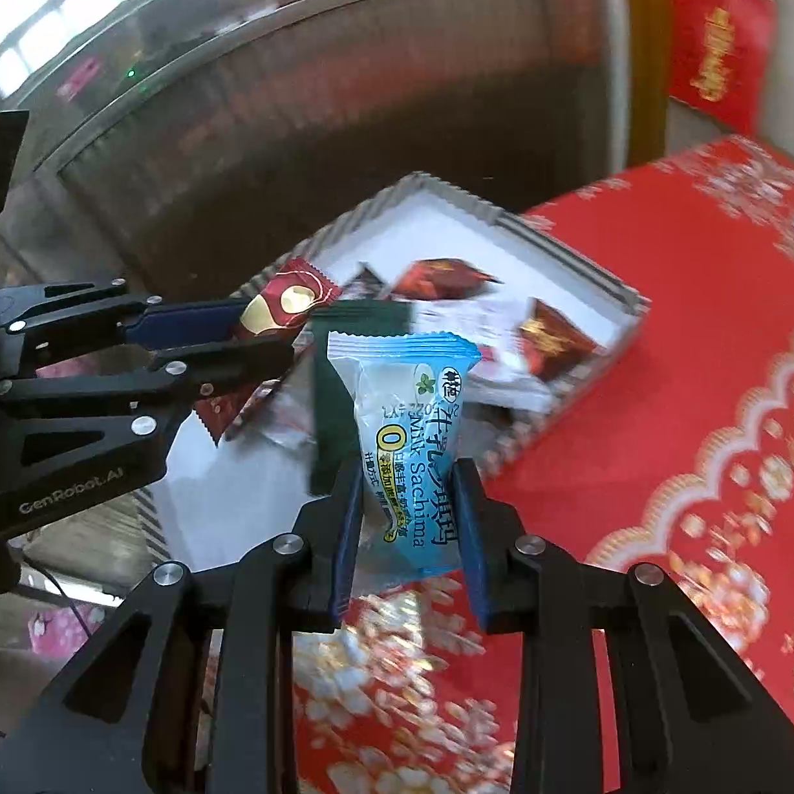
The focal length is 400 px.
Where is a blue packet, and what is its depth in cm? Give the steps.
Pixel: (405, 383)
Edges: (403, 336), (403, 582)
Apparent size = 582 − 336 = 246 px
Actual size ≈ 7.4 cm
Distance = focal length × actual size / apparent size = 400 × 7.4 / 246 = 12.0 cm
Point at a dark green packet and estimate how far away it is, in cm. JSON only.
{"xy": [347, 316], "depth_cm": 18.8}
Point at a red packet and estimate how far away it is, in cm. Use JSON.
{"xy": [282, 308], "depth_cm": 14.9}
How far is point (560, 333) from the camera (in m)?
0.205
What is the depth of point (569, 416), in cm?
21.1
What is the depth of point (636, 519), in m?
0.171
